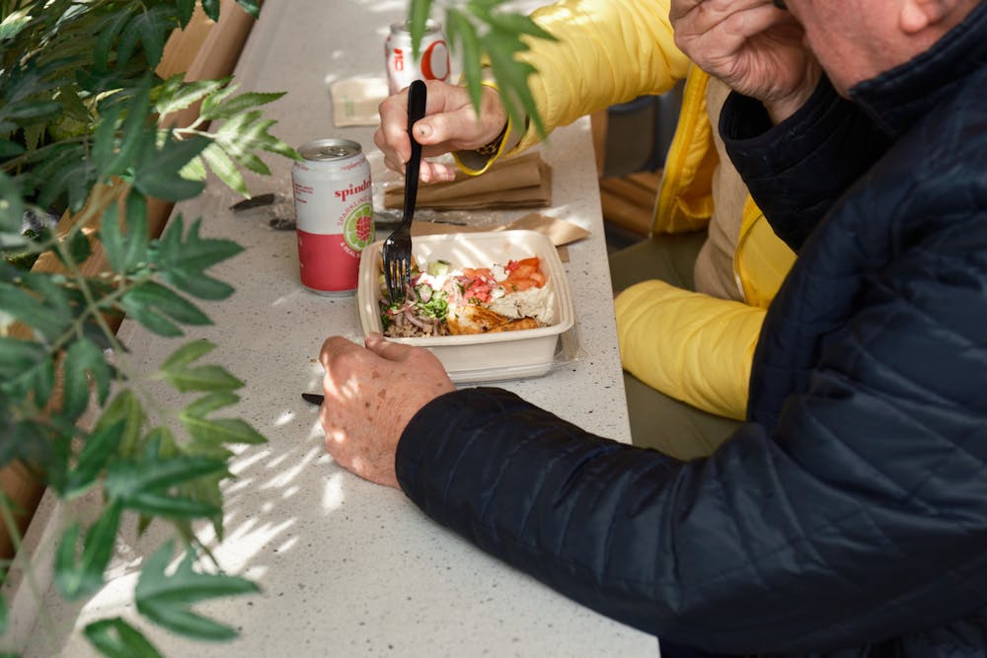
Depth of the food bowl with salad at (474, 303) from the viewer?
1.28m
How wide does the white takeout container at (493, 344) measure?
0.16m
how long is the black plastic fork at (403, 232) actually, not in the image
0.18m
